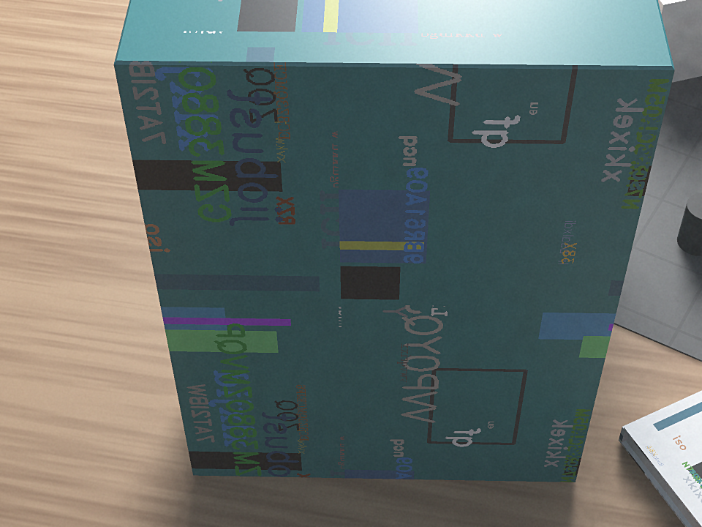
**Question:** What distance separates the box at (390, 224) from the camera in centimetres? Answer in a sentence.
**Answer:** From where the picture was taken, the box at (390, 224) is about 38.0 cm away.

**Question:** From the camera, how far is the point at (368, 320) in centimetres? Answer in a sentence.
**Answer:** In camera coordinates, the point at (368, 320) has a depth of 41.5 cm.

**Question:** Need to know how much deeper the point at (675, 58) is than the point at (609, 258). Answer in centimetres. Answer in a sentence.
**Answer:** The additional distance from the camera to the point at (675, 58), beyond the point at (609, 258), is 25.2 cm.

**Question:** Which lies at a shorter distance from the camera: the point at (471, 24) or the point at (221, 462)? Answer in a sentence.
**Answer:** Of the two, the point at (471, 24) and the point at (221, 462), the one nearest the camera is the point at (471, 24).

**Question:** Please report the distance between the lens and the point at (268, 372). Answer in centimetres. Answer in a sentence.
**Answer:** Seen from the camera, the point at (268, 372) lies at a depth of 43.9 cm.

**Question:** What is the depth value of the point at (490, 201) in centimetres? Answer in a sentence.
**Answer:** In camera coordinates, the point at (490, 201) has a depth of 37.1 cm.

